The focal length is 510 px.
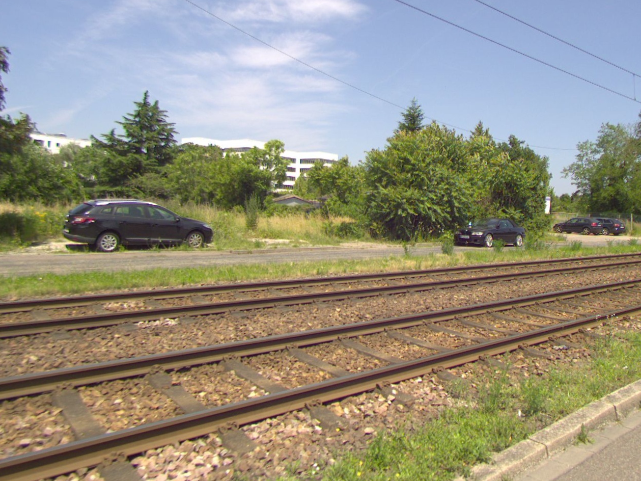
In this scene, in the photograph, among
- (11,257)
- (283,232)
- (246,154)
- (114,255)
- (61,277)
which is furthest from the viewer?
(246,154)

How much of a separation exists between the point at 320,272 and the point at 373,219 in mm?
12293

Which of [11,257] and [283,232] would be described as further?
[283,232]

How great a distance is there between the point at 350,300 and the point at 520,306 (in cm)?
279

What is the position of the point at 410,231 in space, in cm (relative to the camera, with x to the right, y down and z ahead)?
(419, -40, 2326)

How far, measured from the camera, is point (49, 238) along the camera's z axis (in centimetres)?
1757

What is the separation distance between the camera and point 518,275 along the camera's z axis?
37.8 ft

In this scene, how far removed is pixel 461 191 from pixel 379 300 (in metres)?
17.0

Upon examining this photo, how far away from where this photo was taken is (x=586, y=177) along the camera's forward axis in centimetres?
7274

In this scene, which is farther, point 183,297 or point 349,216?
point 349,216

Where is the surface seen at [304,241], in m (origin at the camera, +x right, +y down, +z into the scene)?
(-0.58, 0.04, 20.22)

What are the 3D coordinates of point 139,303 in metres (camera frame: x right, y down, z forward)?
(-2.70, 0.91, 7.98)

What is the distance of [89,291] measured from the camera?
8.47 metres

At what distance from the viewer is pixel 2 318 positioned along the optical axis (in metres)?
6.81

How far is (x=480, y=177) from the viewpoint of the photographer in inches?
1069

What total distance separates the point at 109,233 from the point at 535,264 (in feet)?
42.0

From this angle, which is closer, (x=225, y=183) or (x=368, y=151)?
(x=368, y=151)

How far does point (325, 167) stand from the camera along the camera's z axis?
138 ft

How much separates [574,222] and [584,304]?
37352 millimetres

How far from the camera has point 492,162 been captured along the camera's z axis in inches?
1154

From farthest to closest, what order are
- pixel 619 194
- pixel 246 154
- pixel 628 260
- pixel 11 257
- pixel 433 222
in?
pixel 619 194
pixel 246 154
pixel 433 222
pixel 628 260
pixel 11 257

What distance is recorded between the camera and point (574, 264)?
1510 centimetres

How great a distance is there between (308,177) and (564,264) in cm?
3198
